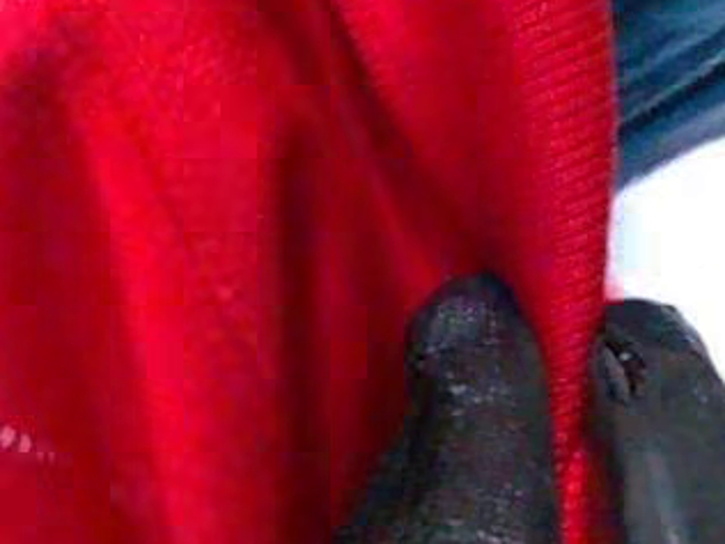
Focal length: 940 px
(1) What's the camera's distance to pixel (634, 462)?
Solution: Its depth is about 0.063 meters.
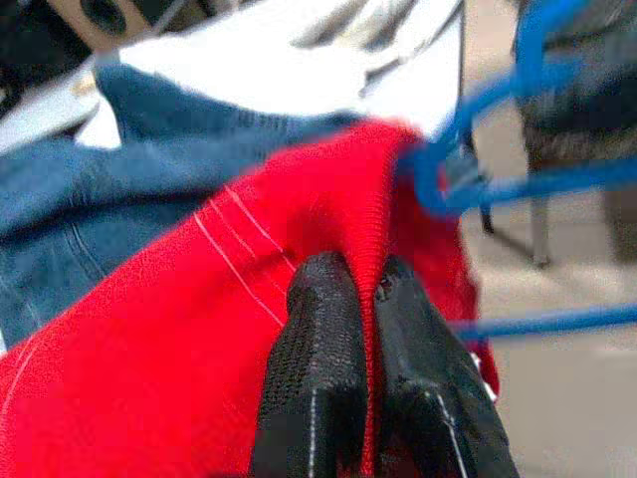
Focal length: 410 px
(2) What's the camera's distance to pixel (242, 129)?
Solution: Its depth is about 0.310 meters.
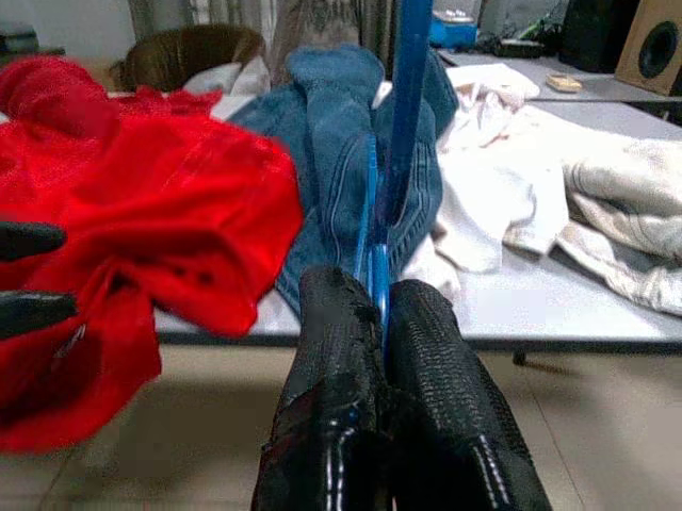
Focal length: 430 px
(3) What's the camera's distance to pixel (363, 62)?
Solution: Its depth is about 0.500 meters.
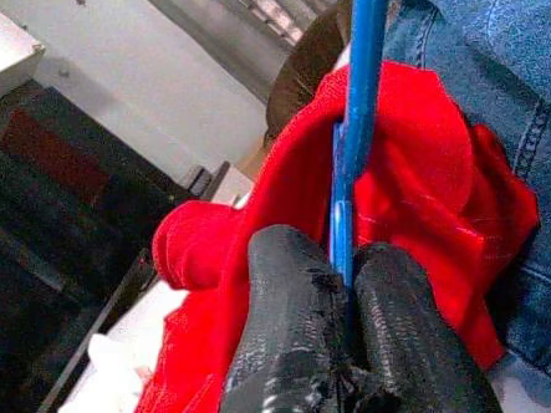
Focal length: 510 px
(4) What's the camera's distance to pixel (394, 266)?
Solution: Its depth is about 0.085 meters.
